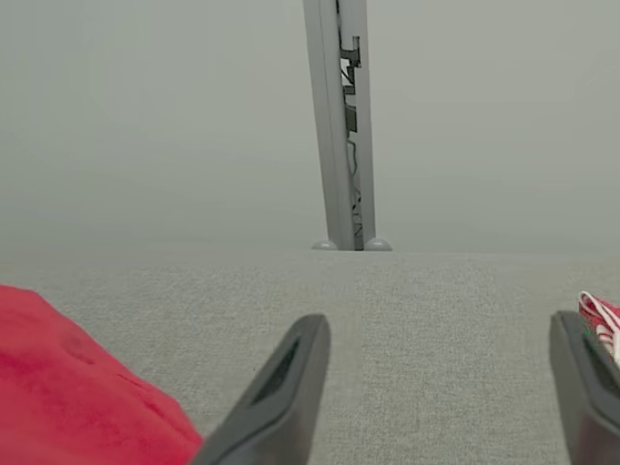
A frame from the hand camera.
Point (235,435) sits 8 cm from the camera.
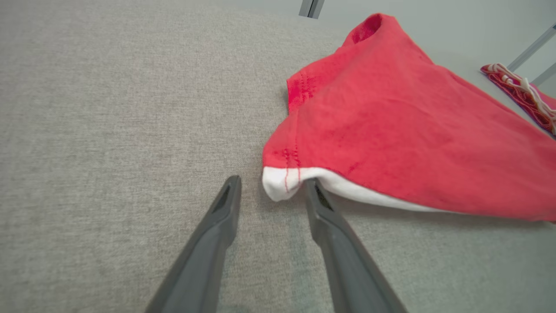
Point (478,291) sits 14 cm from the camera.
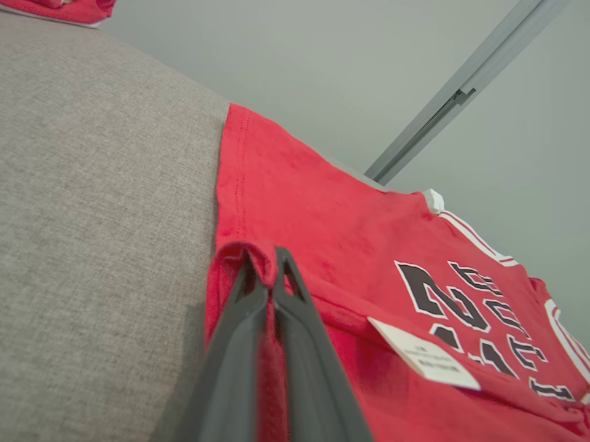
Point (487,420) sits 14 cm from the camera.
